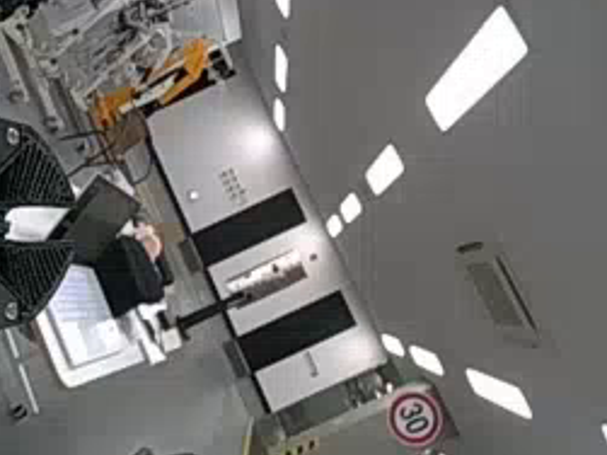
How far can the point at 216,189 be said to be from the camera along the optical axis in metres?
9.23

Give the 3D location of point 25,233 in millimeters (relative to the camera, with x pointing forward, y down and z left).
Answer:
(1079, 13, 606)

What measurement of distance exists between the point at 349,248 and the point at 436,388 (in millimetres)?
2505

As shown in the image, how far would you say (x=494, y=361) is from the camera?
16.725 feet

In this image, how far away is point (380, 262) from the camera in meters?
7.34

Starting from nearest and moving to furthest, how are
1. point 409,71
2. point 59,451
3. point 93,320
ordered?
point 93,320 → point 59,451 → point 409,71

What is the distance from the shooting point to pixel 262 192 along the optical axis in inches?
369.03

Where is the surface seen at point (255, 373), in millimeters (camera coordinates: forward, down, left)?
(9554, 2662, 906)

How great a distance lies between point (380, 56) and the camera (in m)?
4.34

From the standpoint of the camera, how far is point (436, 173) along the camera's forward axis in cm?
436.6

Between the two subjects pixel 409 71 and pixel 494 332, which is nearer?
pixel 409 71

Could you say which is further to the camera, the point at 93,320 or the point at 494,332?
the point at 494,332

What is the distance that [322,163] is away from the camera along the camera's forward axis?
25.405ft

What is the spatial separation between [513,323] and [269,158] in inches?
233.03

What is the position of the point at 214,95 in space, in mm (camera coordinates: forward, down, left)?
(9149, -2338, 1601)

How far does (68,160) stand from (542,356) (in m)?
4.03

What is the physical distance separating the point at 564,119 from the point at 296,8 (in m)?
3.89

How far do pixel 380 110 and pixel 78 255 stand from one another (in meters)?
3.98

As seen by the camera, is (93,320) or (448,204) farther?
(448,204)

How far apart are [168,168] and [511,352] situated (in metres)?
6.42

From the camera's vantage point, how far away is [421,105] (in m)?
4.06

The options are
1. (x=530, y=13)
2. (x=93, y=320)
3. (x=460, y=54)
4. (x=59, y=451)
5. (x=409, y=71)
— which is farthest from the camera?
(x=409, y=71)

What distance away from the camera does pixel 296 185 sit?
9.49 meters
